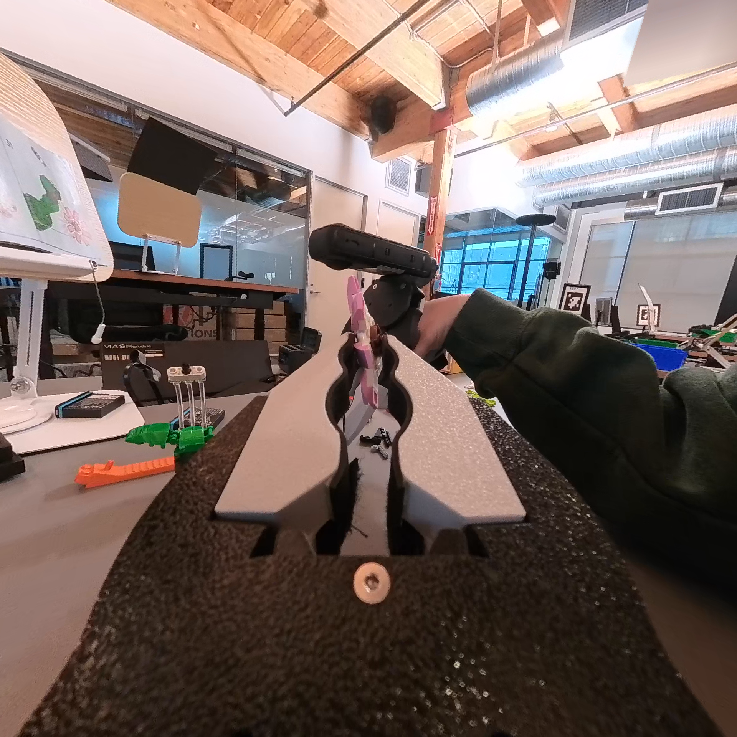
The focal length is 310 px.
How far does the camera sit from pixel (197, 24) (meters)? 2.901 meters
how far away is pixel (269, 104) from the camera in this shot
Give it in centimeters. 352.9 centimeters
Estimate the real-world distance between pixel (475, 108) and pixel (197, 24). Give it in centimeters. 271.6 centimeters
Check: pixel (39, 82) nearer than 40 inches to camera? No
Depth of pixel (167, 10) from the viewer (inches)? 108.3 inches
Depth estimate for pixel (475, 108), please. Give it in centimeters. 278.0 centimeters
